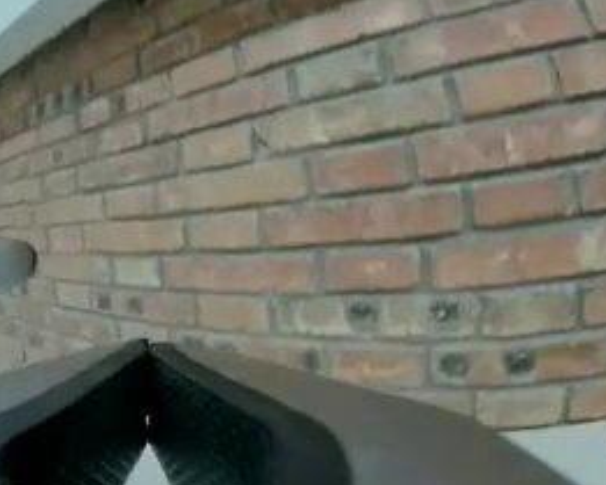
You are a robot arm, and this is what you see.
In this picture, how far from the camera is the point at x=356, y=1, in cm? 39.8
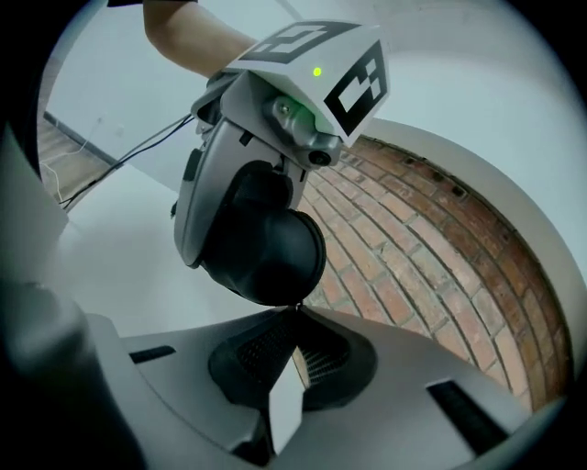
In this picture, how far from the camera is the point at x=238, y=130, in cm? 7.5
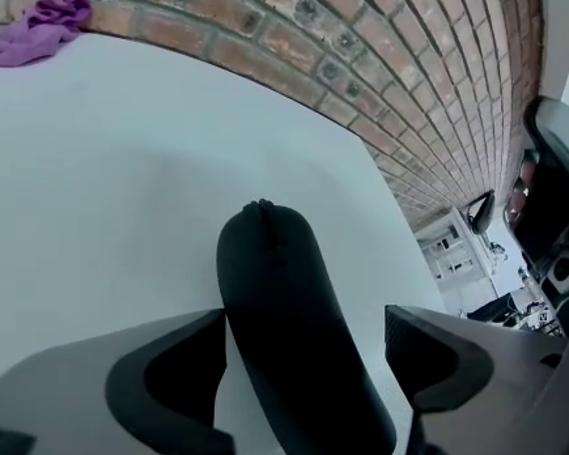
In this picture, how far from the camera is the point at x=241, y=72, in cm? 29.8
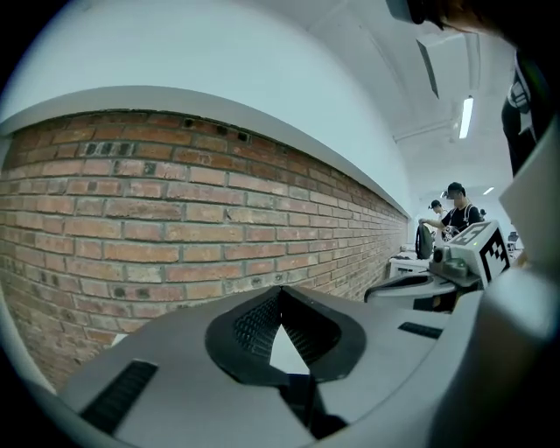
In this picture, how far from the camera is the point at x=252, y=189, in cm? 45.4
